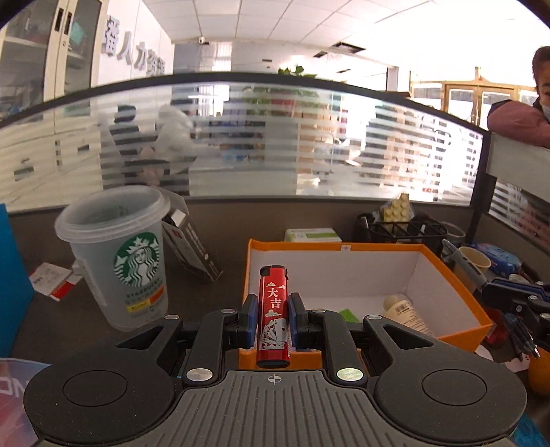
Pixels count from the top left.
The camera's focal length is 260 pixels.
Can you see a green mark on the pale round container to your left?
Yes, you can.
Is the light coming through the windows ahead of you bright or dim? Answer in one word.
Bright
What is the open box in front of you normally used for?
It is used for holding or storing things.
Give the depth of the orange box at pixel x=444, y=271 relative to the camera. Answer in mm.
320 mm
